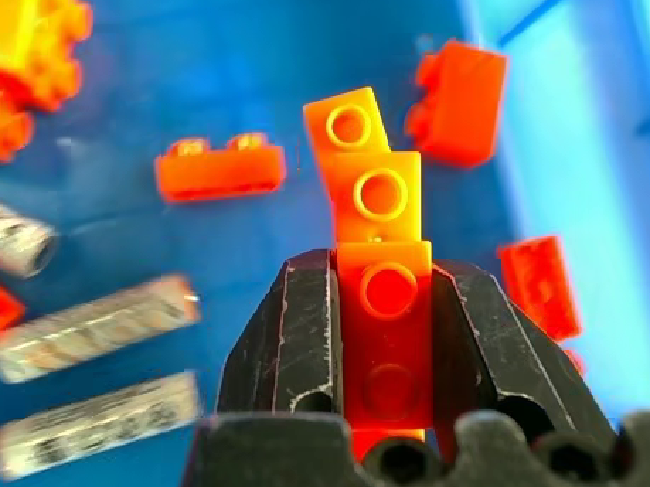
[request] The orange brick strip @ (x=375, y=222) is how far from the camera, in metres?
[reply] 0.101 m
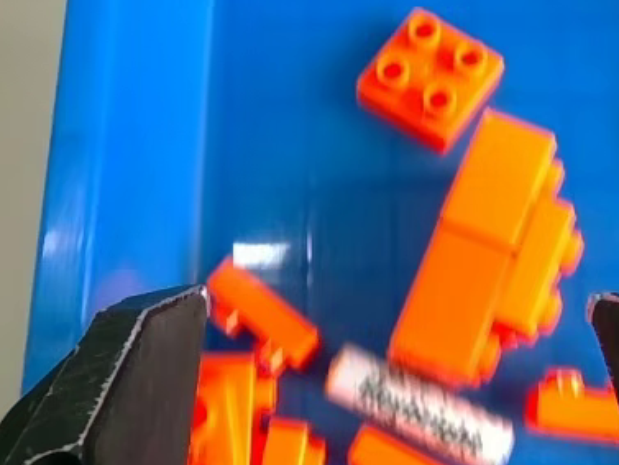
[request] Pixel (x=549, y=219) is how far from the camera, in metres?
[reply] 0.139 m
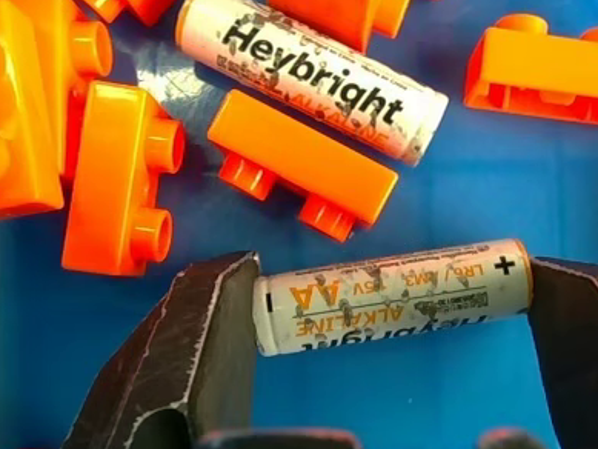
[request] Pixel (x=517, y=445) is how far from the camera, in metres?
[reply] 0.053 m
